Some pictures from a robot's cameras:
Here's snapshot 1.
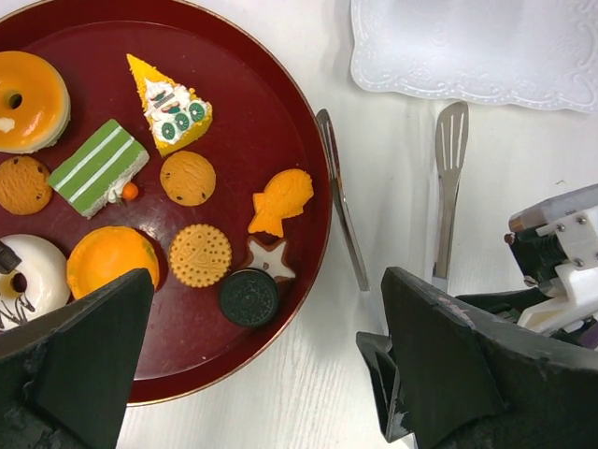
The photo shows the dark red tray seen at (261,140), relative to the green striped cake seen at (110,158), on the right.
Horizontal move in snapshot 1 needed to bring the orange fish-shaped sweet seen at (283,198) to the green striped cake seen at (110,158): left.
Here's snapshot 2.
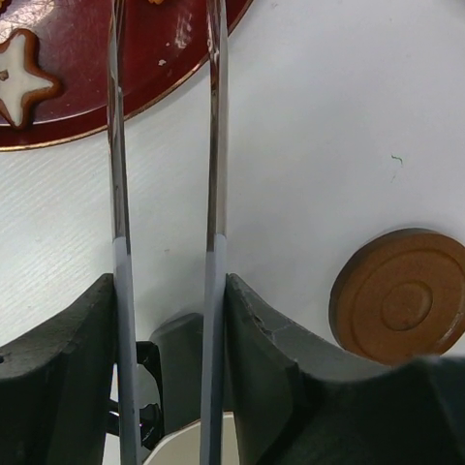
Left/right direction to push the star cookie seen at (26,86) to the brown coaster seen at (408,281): right.
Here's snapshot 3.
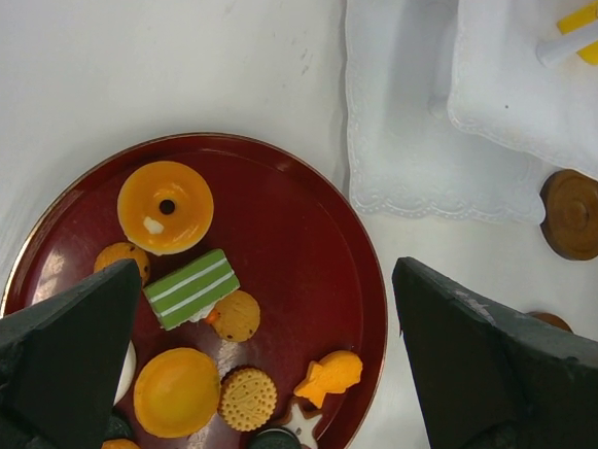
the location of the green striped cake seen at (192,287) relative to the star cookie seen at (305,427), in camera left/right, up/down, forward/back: 87 millimetres left, 122 millimetres up and 37 millimetres back
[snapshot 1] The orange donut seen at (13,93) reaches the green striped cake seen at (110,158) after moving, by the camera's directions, 63 millimetres right, 44 millimetres down and 8 millimetres forward.
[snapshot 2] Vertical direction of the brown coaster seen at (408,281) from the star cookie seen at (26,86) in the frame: down
